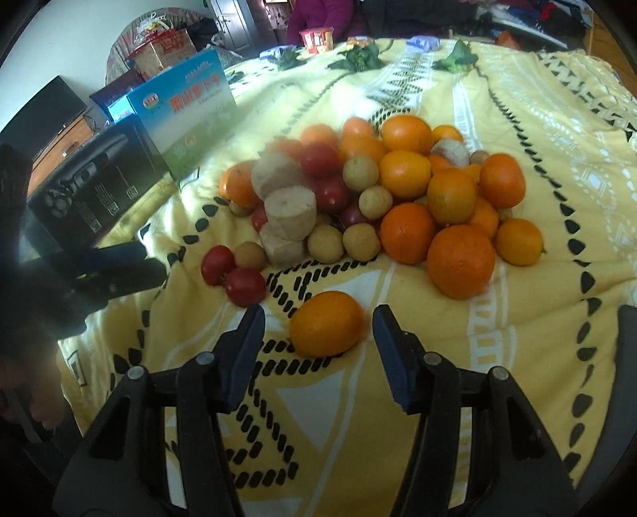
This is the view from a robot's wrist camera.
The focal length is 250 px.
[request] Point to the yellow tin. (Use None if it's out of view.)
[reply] None
[request] bed visible? True or false?
[reply] True
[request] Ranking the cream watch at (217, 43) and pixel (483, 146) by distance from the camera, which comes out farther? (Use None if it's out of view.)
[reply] None
